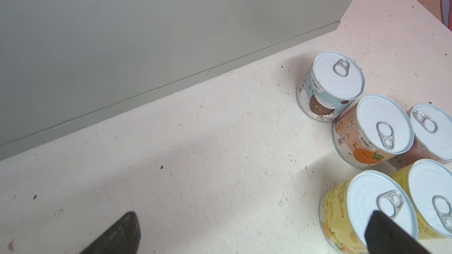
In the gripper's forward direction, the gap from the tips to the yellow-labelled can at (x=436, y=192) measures 11.8 cm.
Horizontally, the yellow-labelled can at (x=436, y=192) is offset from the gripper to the right.
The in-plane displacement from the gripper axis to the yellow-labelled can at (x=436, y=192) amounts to 20.2 cm to the right and 11.5 cm down.
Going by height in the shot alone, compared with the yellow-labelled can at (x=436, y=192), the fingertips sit lower.
